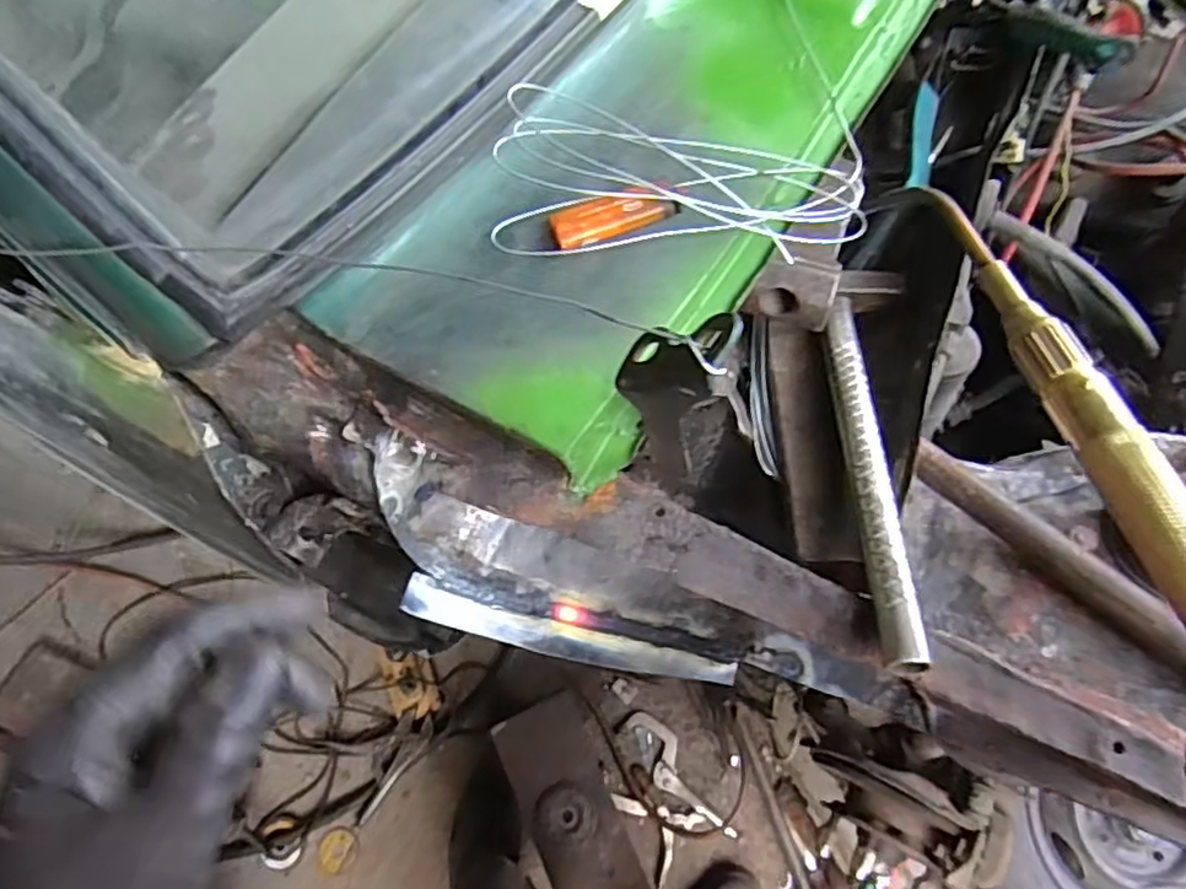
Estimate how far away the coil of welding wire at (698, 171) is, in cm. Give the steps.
Edges: (493, 161), (847, 237)
Actual size: about 20.6 cm
Size in pixels = sqrt((847 - 493)^2 + (237 - 161)^2) = 362 px
Focal length: about 740 px
Depth = focal length * actual size / size in pixels = 740 * 20.6 / 362 = 42.1 cm
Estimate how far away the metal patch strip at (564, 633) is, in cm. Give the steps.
Edges: (404, 593), (730, 685)
Actual size: about 21.7 cm
Size in pixels = sqrt((730 - 404)^2 + (685 - 593)^2) = 339 px
Depth = focal length * actual size / size in pixels = 740 * 21.7 / 339 = 47.4 cm
